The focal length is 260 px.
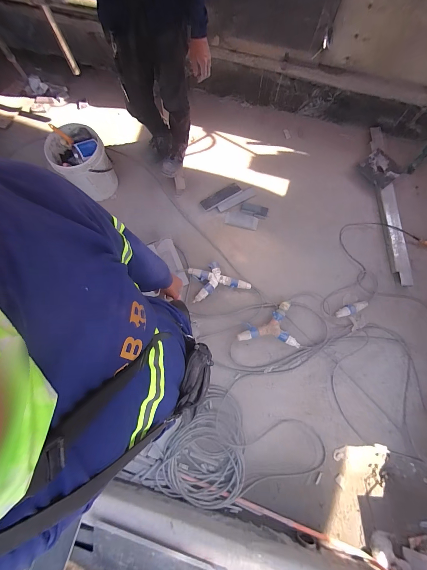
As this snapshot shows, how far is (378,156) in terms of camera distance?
1.70 metres

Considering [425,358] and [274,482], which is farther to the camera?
[425,358]

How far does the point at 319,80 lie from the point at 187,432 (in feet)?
7.10

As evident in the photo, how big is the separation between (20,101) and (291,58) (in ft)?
6.37

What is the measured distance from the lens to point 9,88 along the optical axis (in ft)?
6.29

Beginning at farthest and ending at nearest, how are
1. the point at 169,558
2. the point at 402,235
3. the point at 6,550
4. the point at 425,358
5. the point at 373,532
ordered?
the point at 402,235 > the point at 425,358 > the point at 373,532 > the point at 169,558 > the point at 6,550

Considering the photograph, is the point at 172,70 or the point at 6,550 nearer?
the point at 6,550

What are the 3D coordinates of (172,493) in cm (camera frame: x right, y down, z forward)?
(-20.0, 100.9, 126.8)

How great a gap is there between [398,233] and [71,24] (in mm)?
2504

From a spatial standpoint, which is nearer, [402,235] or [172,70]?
[172,70]

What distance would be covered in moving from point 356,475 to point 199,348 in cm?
131.0

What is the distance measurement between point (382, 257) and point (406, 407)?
0.83 meters

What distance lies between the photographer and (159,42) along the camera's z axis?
3.183 ft

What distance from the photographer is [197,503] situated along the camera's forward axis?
49.04 inches

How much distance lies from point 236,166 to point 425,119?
1.17m

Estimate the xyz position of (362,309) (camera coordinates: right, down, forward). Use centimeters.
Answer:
(85.6, 14.3, 150.6)

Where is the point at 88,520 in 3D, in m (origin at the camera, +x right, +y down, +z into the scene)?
(-0.523, 0.981, 1.092)

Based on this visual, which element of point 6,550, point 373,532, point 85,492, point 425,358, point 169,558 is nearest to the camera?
point 6,550

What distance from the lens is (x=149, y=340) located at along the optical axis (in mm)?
324

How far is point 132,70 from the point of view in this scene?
1.11 meters

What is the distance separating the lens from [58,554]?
3.489ft

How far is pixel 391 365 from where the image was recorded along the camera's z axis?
1.44 metres

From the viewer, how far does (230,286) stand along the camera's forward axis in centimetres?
151.8
